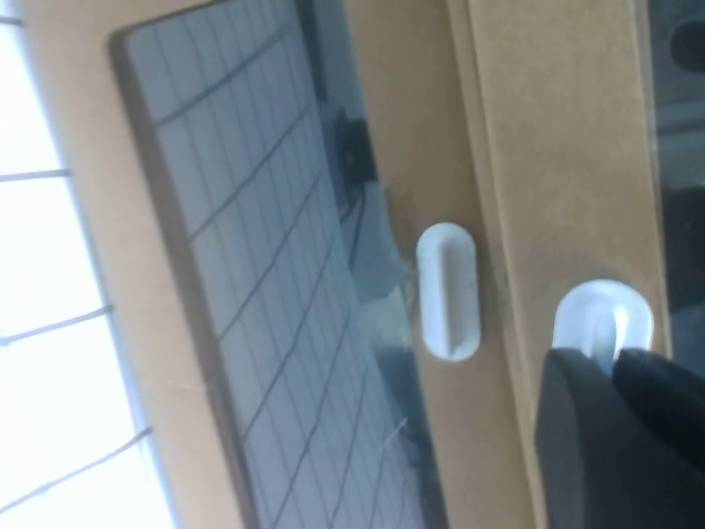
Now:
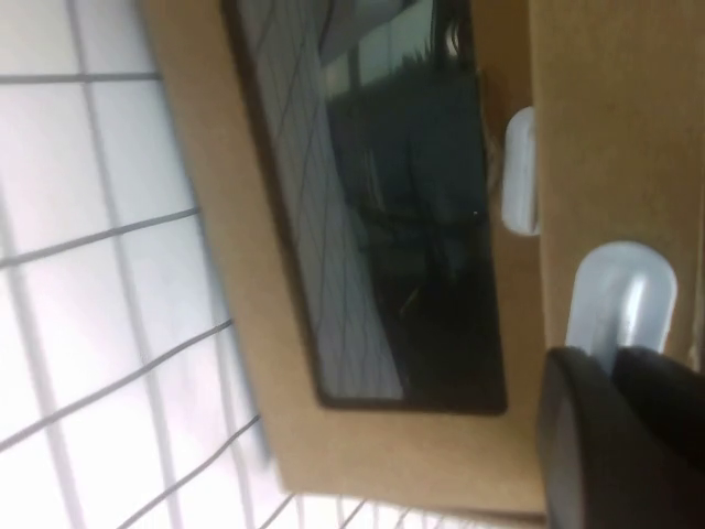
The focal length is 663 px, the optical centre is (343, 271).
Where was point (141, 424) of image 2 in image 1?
out of view
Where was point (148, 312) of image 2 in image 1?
out of view
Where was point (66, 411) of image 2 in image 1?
out of view
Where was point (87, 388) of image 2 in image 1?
out of view
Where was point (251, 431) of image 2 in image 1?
out of view
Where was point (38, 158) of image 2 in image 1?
out of view
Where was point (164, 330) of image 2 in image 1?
out of view
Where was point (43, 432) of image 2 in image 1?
out of view
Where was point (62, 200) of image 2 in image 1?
out of view
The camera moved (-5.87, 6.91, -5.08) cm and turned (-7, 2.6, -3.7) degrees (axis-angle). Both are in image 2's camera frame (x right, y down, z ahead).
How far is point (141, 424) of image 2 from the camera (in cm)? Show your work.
Match in image 1: out of view, so can't triangulate
Estimated depth ≈ 23.0 cm
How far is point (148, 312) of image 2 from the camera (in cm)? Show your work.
Match in image 1: out of view, so can't triangulate
Estimated depth ≈ 23.3 cm
